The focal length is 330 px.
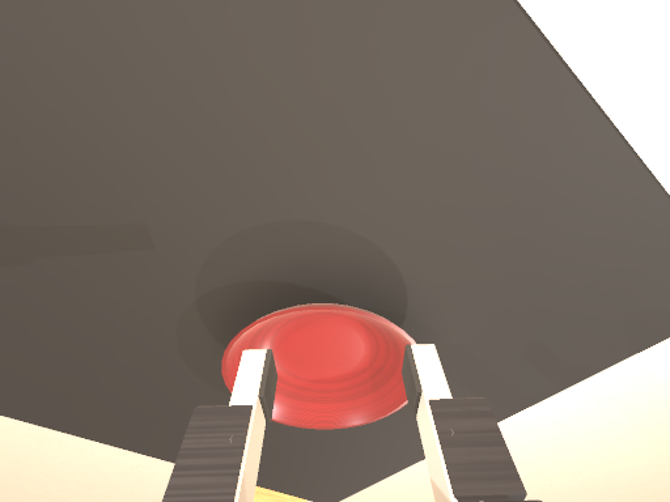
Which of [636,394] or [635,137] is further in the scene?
[636,394]

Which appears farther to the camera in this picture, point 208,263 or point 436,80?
point 208,263

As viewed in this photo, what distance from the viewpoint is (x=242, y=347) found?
0.850 feet

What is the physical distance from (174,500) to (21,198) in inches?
8.68

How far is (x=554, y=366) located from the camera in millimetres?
308

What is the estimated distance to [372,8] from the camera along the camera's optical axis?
0.498 ft

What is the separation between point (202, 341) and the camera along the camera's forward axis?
0.936ft

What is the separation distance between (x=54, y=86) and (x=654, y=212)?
365 mm

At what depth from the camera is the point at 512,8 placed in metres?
0.152

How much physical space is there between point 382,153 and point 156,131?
0.129m

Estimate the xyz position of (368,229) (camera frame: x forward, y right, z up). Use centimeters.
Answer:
(22.0, 2.3, 1.5)

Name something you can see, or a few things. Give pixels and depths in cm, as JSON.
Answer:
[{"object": "bowl", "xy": [327, 364], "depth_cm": 29.8}]

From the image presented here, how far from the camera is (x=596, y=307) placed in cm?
26.4

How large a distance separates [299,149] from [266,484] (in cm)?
48.0

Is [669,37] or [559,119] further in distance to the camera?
[669,37]

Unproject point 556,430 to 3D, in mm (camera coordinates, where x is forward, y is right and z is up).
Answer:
(1592, 1085, -881)

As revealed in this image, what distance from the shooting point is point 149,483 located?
1924 millimetres

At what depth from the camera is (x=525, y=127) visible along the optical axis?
18.3 cm
